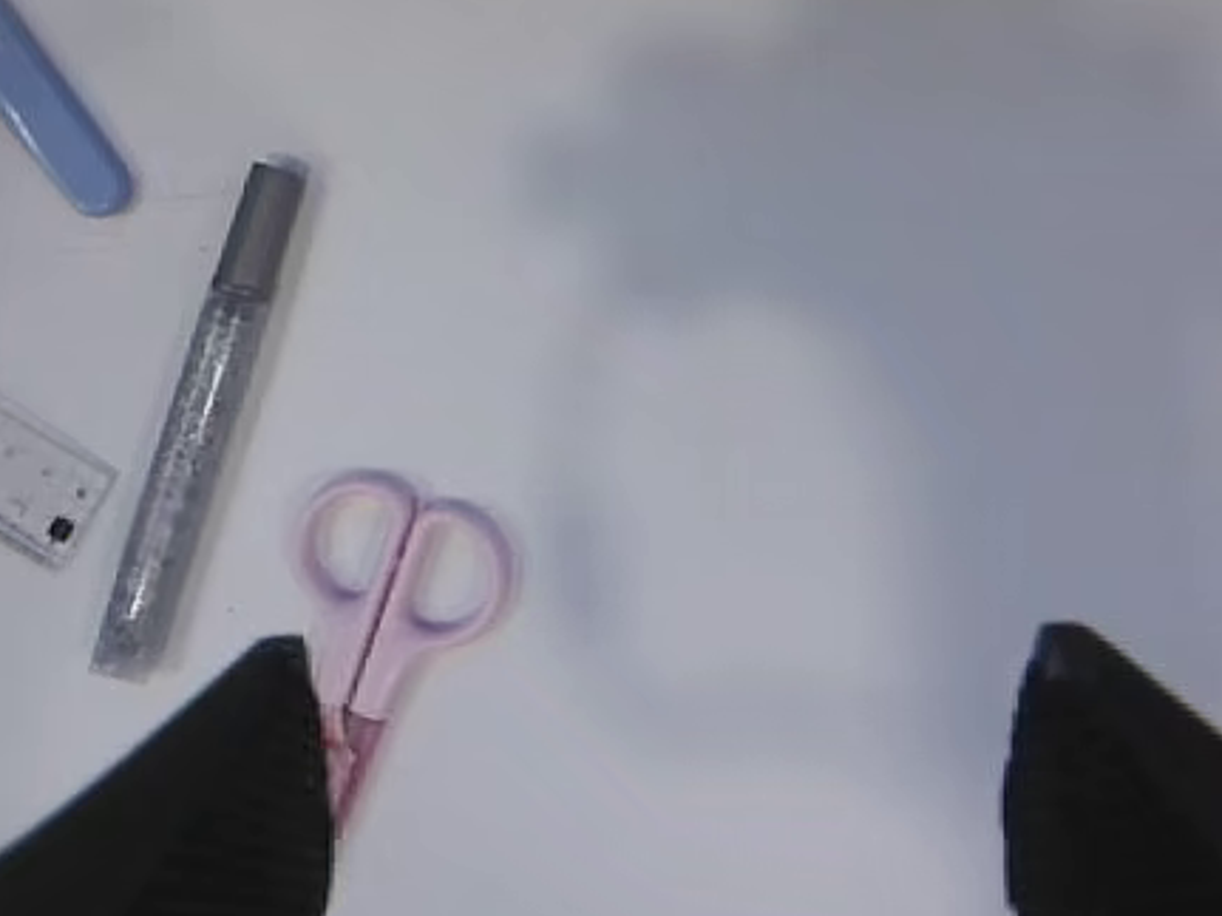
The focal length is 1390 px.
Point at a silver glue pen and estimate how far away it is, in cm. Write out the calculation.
Position in the image: (228, 333)
Opposite edges: (119, 676), (282, 166)
Size in pixels = √((282 − 119)² + (676 − 166)²) = 535 px
Actual size ≈ 12.9 cm
Depth = focal length × actual size ÷ size in pixels = 1390 × 12.9 ÷ 535 = 33.5 cm
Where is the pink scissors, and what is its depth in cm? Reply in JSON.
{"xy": [372, 630], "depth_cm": 33.5}
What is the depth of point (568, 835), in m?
0.332
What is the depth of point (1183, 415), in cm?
31.6
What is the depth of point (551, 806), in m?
0.333
